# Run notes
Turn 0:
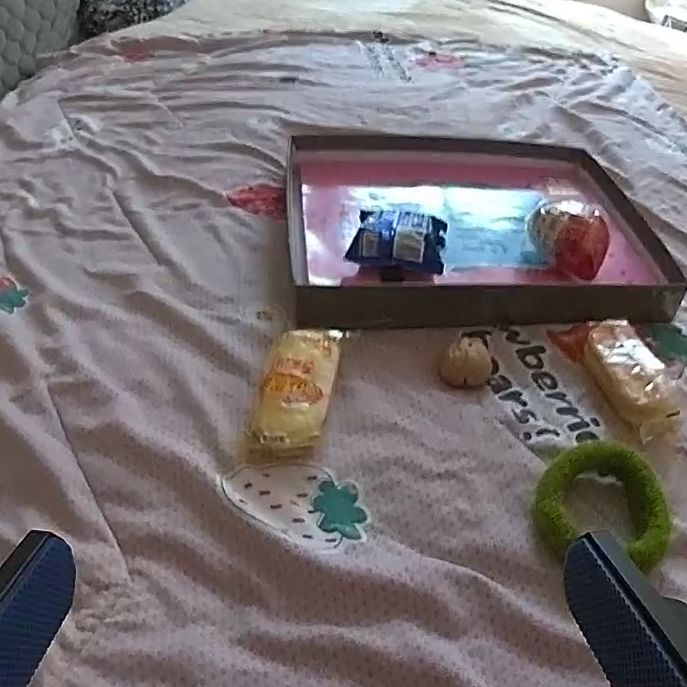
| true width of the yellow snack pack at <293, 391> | 4 cm. |
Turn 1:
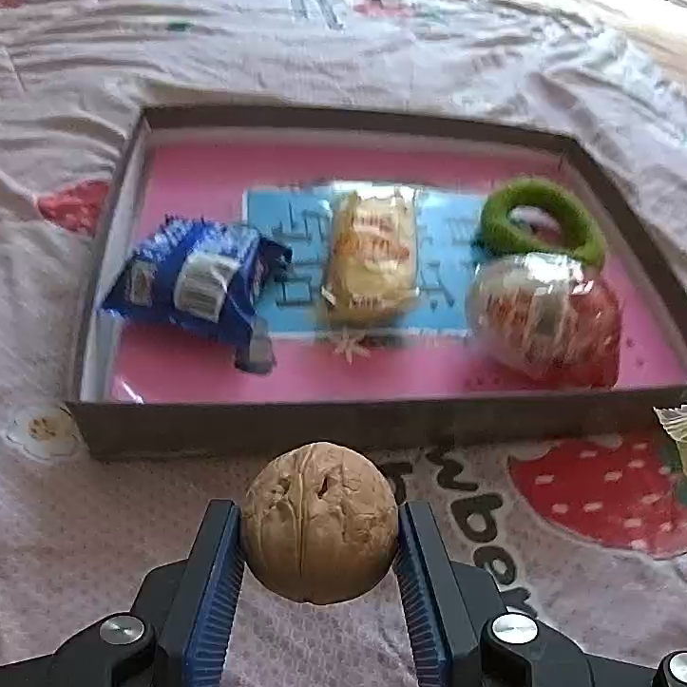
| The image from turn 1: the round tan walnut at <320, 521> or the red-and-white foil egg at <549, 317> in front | The round tan walnut. |
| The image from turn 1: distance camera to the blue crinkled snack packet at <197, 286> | 24 cm. |
